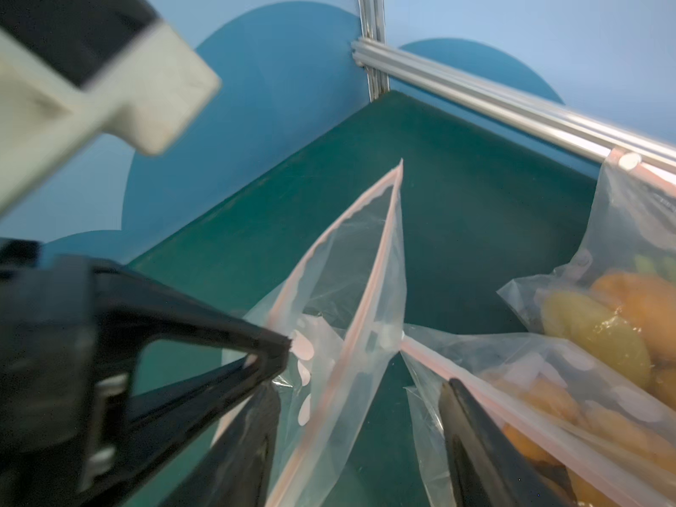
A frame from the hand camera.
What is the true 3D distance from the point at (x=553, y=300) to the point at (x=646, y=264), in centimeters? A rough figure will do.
Around 8cm

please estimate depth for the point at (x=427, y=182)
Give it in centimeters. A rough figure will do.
Around 44cm

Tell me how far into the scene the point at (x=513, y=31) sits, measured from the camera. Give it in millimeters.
Around 370mm

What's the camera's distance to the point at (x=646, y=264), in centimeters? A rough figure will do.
Around 25cm

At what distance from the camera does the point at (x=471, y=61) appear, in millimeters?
Around 439mm

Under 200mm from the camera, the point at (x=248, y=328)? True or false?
True

